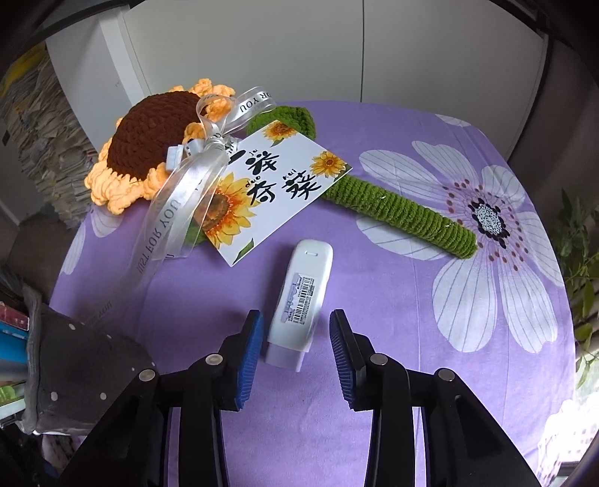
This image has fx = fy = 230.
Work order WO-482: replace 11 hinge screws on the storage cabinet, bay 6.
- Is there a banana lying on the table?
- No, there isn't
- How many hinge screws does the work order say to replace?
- The work order says to replace 11 hinge screws.
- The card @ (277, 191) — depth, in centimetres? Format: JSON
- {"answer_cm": 15.4}
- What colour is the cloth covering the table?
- Purple
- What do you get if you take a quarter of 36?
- Nine
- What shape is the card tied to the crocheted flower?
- The card is rectangular.
